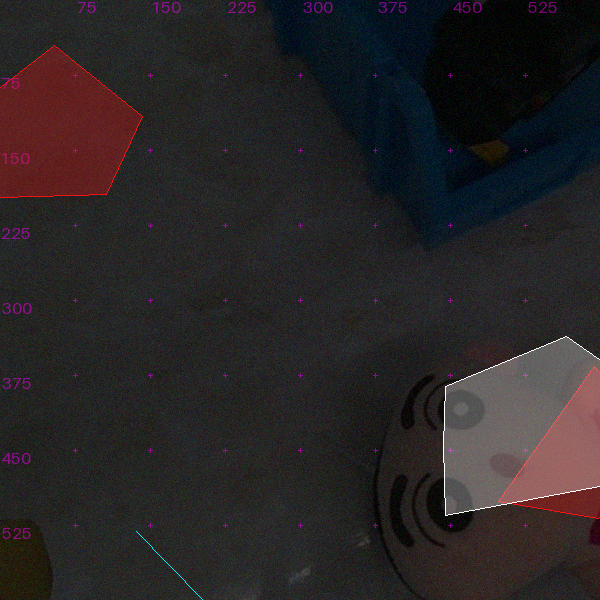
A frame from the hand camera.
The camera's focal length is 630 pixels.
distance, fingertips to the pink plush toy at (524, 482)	19.3 cm.
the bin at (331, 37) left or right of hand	Left.
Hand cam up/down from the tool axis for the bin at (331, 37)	Up.
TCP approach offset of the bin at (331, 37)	34.7 cm.
